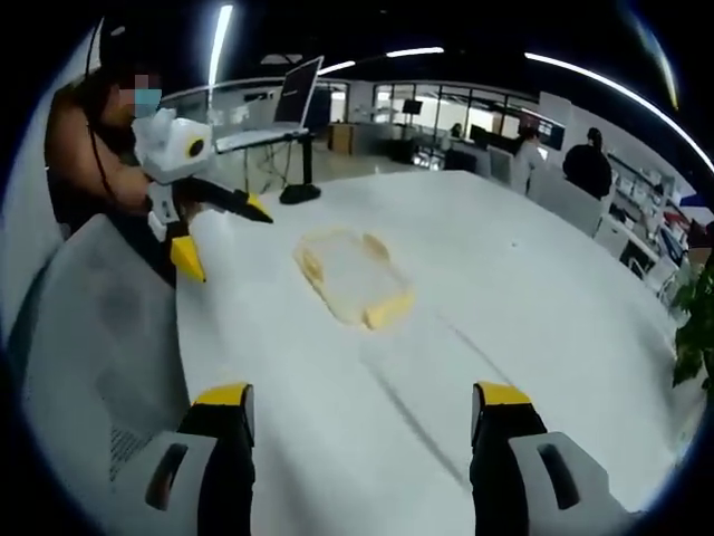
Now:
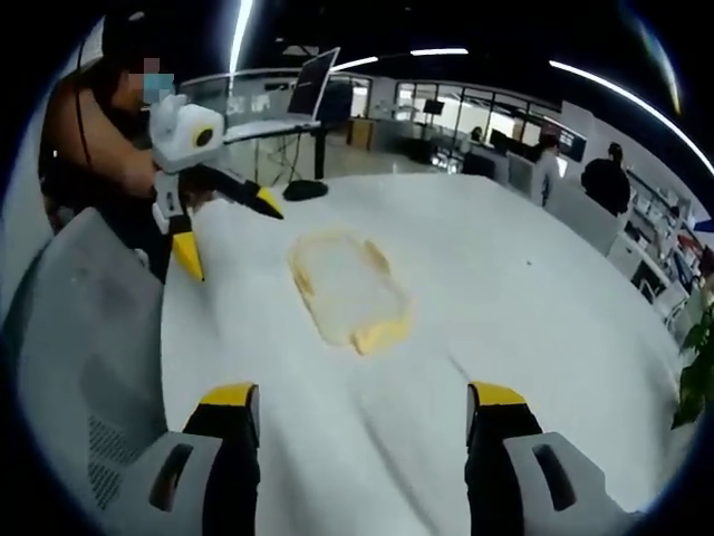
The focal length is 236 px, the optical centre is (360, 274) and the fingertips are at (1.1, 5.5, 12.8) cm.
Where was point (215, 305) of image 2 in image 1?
[224, 301]
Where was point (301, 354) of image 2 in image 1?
[317, 334]
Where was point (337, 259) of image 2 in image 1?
[340, 251]
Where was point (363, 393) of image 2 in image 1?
[378, 364]
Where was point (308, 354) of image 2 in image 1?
[323, 334]
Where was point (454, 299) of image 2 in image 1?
[451, 280]
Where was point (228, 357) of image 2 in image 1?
[244, 346]
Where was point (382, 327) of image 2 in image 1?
[389, 306]
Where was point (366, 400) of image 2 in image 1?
[382, 370]
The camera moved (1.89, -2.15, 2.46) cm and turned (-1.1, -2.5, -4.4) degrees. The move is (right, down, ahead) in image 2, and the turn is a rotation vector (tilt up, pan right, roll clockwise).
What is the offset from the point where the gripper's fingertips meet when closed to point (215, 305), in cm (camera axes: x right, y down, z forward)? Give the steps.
Same point in image 1: (224, 301)
Lens distortion: too large to triangulate
Depth by eye ≈ 24.0 cm
Right of the camera ≈ -17.1 cm
Down from the camera ≈ 3.7 cm
From the fingertips = (right, down, depth) − fingertips = (-17.1, 3.7, 24.0) − (1.1, 5.5, 12.8) = (-18.2, -1.8, 11.2) cm
Between the fingers? no
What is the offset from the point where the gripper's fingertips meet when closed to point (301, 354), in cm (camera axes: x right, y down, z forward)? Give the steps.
Same point in image 1: (317, 334)
Lens distortion: too large to triangulate
Depth by eye ≈ 21.1 cm
Right of the camera ≈ -5.6 cm
Down from the camera ≈ 7.6 cm
From the fingertips = (right, down, depth) − fingertips = (-5.6, 7.6, 21.1) − (1.1, 5.5, 12.8) = (-6.7, 2.1, 8.3) cm
Between the fingers? no
